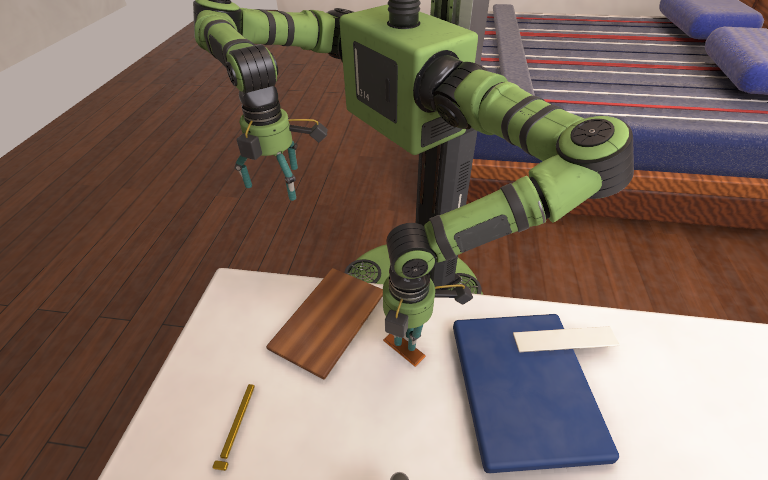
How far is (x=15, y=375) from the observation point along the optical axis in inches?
61.60

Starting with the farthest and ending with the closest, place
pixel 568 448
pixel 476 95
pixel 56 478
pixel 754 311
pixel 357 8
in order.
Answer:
pixel 357 8 → pixel 754 311 → pixel 56 478 → pixel 476 95 → pixel 568 448

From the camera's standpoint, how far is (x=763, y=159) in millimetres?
1785

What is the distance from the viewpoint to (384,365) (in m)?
0.758

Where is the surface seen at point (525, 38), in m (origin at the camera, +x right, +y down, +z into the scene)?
(0.850, -1.210, 2.563)

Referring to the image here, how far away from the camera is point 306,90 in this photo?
3226 millimetres

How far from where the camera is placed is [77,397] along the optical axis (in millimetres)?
1501

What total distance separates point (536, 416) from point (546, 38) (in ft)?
8.261

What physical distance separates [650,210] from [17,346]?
2.732m

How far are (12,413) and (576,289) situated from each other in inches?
84.94

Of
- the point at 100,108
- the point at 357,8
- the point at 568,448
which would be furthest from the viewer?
the point at 357,8

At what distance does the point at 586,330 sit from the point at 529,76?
166.2 cm

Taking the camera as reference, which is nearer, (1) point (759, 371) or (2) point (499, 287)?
(1) point (759, 371)

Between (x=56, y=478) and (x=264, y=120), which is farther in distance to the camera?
(x=56, y=478)

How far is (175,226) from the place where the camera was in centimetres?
214.0

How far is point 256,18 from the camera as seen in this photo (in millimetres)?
881

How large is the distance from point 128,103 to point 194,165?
3.592 ft

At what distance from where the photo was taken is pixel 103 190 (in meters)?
2.362

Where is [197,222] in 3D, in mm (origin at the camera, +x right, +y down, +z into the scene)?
(-944, -89, 2160)

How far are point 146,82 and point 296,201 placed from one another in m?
2.064

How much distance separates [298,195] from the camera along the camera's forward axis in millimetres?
2307

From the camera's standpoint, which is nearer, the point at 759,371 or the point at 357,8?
the point at 759,371

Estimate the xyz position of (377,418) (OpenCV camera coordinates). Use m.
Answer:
(-0.011, 0.289, 0.691)
